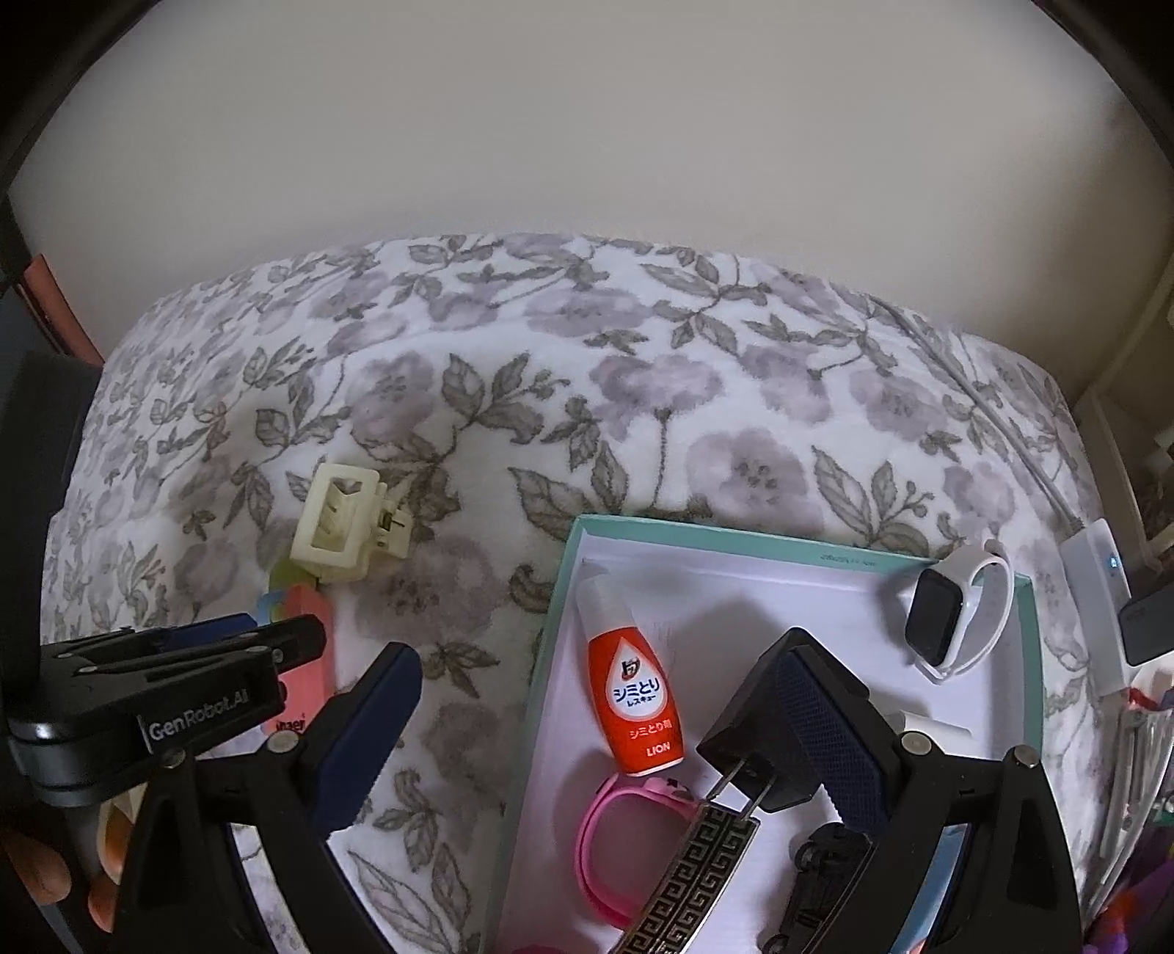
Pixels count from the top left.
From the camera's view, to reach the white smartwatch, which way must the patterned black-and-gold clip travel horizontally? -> right
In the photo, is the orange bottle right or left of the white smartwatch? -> left
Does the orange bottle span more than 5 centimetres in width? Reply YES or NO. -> NO
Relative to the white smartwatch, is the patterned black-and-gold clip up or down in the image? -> down
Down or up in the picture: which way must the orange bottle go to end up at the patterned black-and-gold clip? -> down
